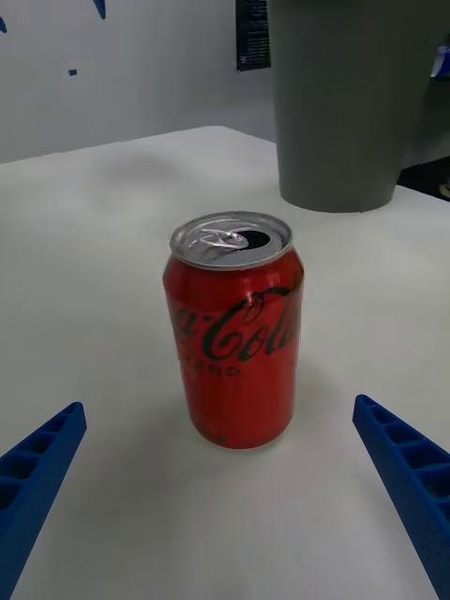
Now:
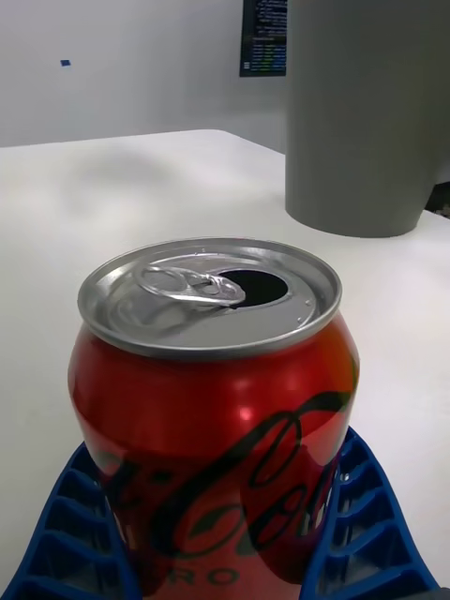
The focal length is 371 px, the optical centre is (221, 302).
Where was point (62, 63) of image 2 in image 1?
[69, 73]
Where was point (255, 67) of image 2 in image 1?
[251, 60]
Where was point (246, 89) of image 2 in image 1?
[243, 82]
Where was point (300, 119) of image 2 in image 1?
[285, 118]
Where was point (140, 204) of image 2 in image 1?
[156, 198]
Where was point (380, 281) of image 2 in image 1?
[355, 246]
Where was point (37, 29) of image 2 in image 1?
[45, 42]
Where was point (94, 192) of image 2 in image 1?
[115, 190]
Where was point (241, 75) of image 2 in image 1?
[237, 69]
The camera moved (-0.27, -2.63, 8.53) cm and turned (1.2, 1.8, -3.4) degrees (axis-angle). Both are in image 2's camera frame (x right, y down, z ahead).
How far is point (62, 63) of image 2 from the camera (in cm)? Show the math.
In image 1: (69, 73)
Lens distortion: too large to triangulate
Depth by eye: about 128.3 cm
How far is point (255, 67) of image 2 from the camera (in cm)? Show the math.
In image 1: (251, 60)
Lens distortion: too large to triangulate
Depth by eye: about 142.0 cm
